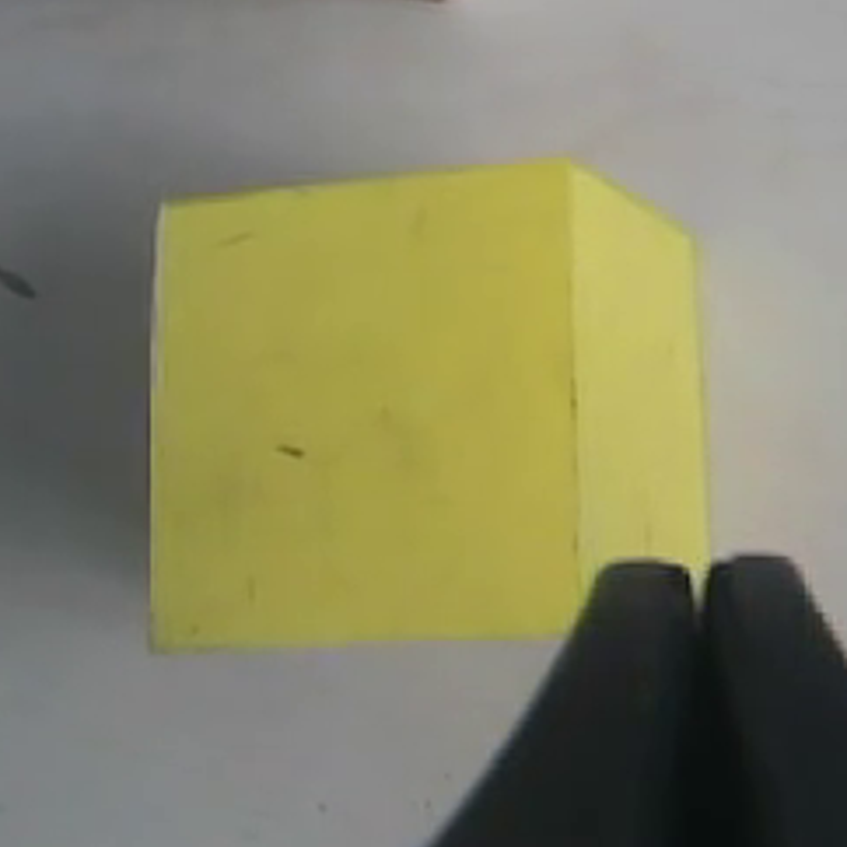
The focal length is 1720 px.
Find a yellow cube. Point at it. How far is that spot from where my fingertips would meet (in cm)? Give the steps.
Where the fingertips would meet: pixel (700, 694), depth ≈ 12.0 cm
Yellow cube: pixel (428, 390), depth ≈ 21.9 cm
Ahead = object depth − fingertip depth = 21.9 − 12.0 = 9.9 cm
Right of the fingertips ≈ -3.3 cm
Down from the fingertips ≈ -1.1 cm
Total distance = √(ahead² + right² + down²) = √(9.9² + (-3.3)² + (-1.1)²) = 10.5 cm
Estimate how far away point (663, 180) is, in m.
0.28
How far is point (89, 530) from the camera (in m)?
0.30
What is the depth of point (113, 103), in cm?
31.5
